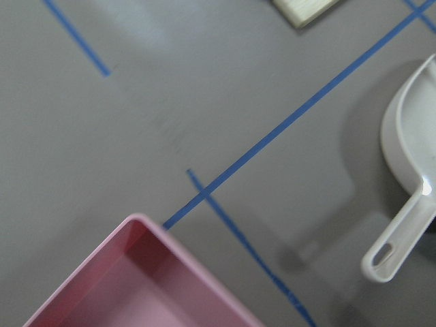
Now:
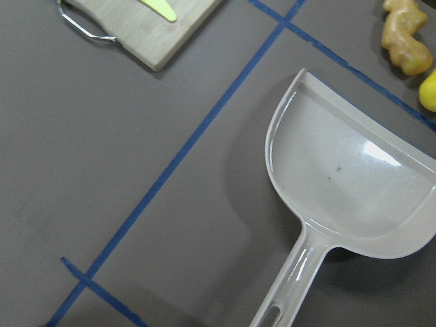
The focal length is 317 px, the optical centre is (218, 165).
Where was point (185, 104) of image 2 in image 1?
[318, 63]
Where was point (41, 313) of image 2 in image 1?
[161, 213]
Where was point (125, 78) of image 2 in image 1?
[270, 29]
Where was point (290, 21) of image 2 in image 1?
[422, 12]
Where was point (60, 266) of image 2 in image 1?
[185, 176]
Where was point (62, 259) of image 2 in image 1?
[188, 171]
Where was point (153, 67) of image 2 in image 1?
[299, 23]
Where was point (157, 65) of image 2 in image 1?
[303, 22]
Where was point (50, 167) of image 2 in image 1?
[191, 90]
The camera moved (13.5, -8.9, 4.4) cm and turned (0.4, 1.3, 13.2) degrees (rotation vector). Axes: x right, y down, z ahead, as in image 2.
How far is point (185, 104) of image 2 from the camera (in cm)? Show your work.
Match in image 1: (318, 63)
Lens distortion: small
Corrected for the turn = (318, 63) rotated by (-0.4, -1.3, -13.2) degrees = (285, 47)
Shift in x = 285 − 185 = 100 px
Pixels from centre = 285 − 218 = 67 px
Depth = (focal length × move right − pixels from centre × move ahead) / shift = (317 × 13.5 − 67 × 4.4) / 100 = (4279.5 − 294.8) / 100 = 3984.7 / 100 = 39.8 cm
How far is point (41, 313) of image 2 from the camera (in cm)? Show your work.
Match in image 1: (161, 213)
Lens distortion: small
Corrected for the turn = (161, 213) rotated by (-0.4, -1.3, -13.2) degrees = (166, 228)
Shift in x = 166 − 41 = 125 px
Pixels from centre = 166 − 218 = -52 px
Depth = (focal length × move right − pixels from centre × move ahead) / shift = (317 × 13.5 − (-52) × 4.4) / 125 = (4279.5 − (-228.8)) / 125 = 4508.3 / 125 = 36.1 cm
